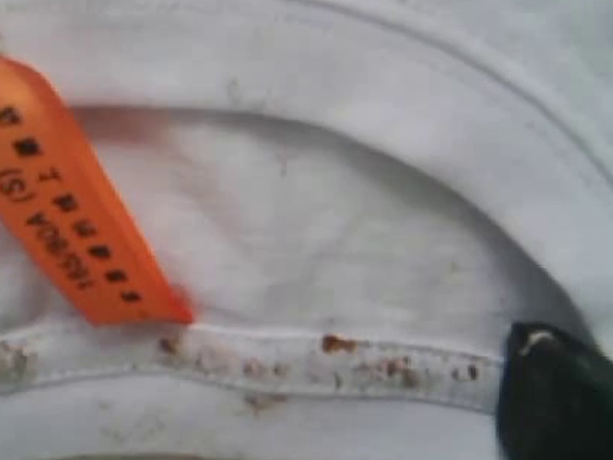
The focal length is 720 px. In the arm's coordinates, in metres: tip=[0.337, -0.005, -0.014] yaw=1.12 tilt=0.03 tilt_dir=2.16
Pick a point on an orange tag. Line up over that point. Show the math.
Orange tag: at (11, 132)
Spot straight below the gripper: (222, 357)
Gap right in the image ≈ -0.029 m
Gap up in the image ≈ 0.044 m
Image right, in the arm's axes = (cos(yaw), sin(yaw)) = (cos(1.12), sin(1.12)) = (0.436, 0.900)
Image up, in the arm's axes = (-sin(yaw), cos(yaw)) = (-0.900, 0.436)
Move = gap right · image right + gap up · image up = -0.029 · (0.436, 0.900) + 0.044 · (-0.900, 0.436) = (-0.052, -0.007) m
Goal = tip + move = (0.337, -0.005) + (-0.052, -0.007) = (0.285, -0.012) m
Distance to move = √((-0.052)² + (-0.007)²) = 0.052 m
Lined up before the move (within 0.02 m)? 0.052 ≥ 0.02, so no
